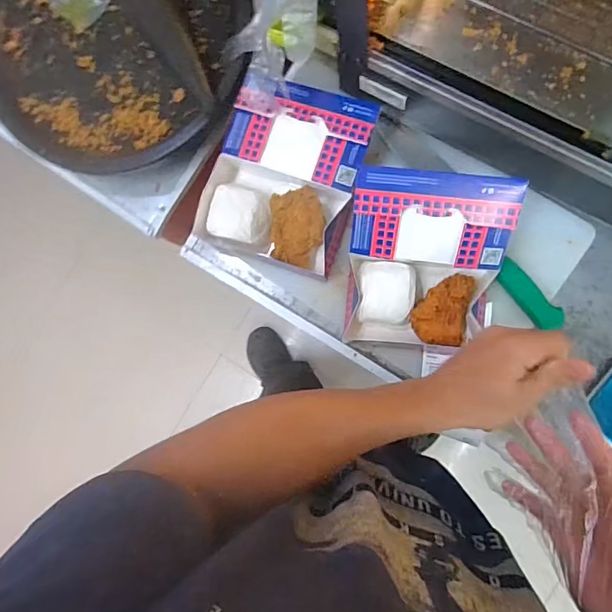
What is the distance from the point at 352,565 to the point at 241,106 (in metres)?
0.506

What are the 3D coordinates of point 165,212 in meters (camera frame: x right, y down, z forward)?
(-0.199, -0.132, 0.659)

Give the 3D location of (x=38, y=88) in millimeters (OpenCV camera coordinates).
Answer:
(-373, -303, 651)

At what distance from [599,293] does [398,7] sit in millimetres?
416

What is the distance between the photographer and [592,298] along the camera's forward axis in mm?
588

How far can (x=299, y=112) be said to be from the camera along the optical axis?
0.563m

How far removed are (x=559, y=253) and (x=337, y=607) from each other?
0.524 m

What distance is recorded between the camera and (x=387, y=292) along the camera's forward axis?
55.5 centimetres

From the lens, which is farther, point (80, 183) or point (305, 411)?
point (80, 183)

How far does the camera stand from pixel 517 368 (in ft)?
1.240

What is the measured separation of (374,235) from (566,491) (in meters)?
0.312

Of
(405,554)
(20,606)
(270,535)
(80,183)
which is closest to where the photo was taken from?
(20,606)

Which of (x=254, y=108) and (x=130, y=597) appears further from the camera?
(x=254, y=108)

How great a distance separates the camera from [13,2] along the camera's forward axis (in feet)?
2.061

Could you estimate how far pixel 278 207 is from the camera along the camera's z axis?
595 mm

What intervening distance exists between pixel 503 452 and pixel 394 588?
7.87 inches

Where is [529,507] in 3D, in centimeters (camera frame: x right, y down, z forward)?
(20.5, 18.5, 42.8)

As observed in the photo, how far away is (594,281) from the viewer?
591 millimetres

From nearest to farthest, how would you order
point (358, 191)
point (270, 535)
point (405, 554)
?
point (270, 535) → point (405, 554) → point (358, 191)

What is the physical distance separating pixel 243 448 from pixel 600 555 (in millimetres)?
295

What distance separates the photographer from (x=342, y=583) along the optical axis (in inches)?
10.65

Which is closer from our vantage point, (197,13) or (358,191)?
(358,191)

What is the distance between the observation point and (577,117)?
18.88 inches
